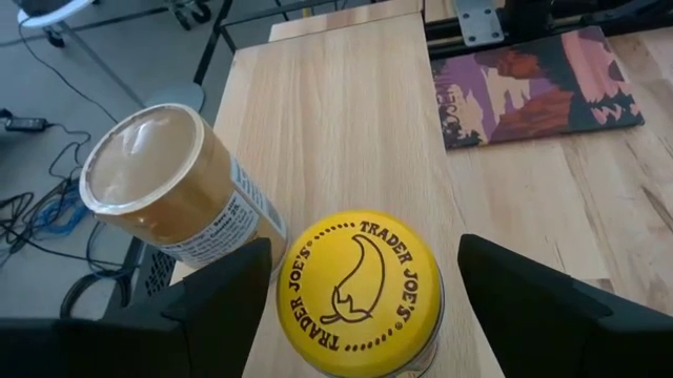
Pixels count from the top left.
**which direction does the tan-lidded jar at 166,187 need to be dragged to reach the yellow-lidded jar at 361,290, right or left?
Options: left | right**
right

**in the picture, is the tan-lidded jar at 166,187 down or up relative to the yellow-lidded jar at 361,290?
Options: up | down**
up

